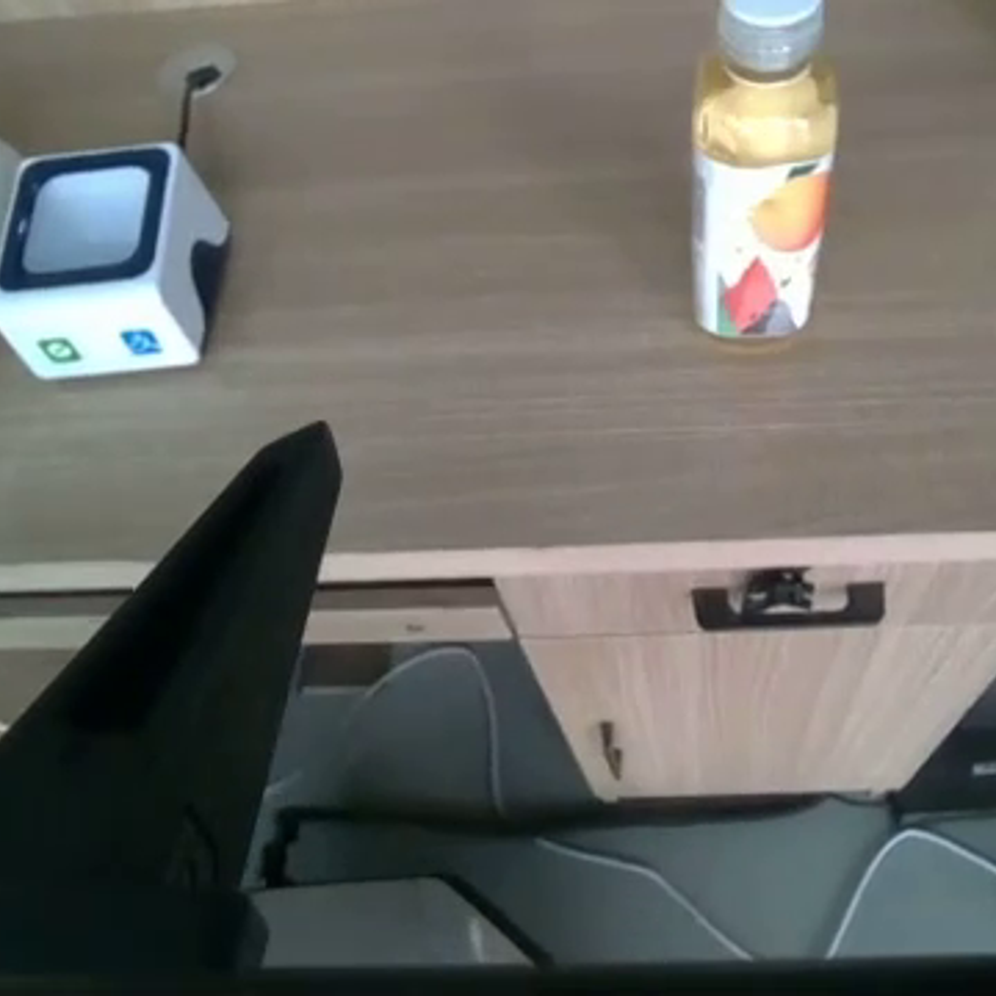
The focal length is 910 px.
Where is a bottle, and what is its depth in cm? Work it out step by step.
Pixel: (764, 92)
Endpoints: (695, 171), (828, 171)
Size in the image = 828 - 695 = 133 px
Physical size ≈ 5.6 cm
Distance = focal length × physical size / size in the image = 910 × 5.6 / 133 = 38.3 cm
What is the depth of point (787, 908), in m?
1.018
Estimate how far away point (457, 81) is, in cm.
63.2
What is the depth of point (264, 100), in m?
0.637
